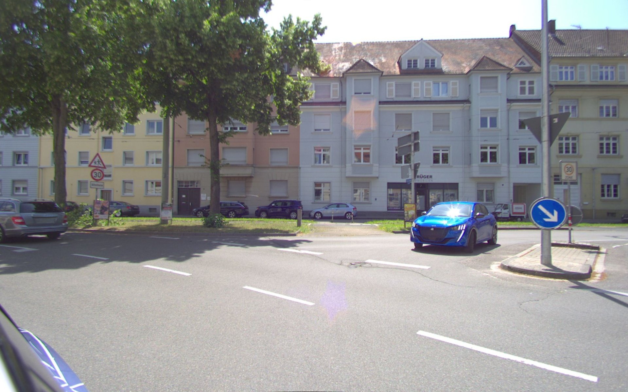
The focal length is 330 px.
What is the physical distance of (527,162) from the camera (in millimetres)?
30453

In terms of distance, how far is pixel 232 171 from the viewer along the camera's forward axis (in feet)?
104

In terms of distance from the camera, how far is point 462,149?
3088 cm

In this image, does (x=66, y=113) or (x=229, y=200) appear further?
(x=229, y=200)

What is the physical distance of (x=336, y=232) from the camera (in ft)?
44.5

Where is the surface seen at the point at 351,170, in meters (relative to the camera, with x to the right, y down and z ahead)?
(4.02, -2.28, 30.79)

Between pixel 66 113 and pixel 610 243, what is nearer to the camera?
pixel 610 243

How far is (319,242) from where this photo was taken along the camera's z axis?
10.8 metres

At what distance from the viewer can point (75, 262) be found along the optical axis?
739 centimetres

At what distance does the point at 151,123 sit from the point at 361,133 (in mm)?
23363

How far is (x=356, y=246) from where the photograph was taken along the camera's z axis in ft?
31.6

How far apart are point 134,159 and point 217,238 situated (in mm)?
26751

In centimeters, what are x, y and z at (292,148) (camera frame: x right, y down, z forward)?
(-166, -445, 3216)

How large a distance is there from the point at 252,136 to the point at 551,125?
28209 mm

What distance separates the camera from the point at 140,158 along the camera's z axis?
109 ft

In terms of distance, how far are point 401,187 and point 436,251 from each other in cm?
2343

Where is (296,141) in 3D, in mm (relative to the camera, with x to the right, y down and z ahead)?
(-1267, -5124, 32144)

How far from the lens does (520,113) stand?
30727 mm

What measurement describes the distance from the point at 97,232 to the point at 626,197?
41.1 meters

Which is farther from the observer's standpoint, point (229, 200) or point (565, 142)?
point (565, 142)

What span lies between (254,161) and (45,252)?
2422 cm

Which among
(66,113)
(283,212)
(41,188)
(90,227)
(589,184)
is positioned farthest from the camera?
(41,188)

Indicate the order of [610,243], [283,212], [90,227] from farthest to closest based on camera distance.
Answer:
[283,212] > [90,227] > [610,243]
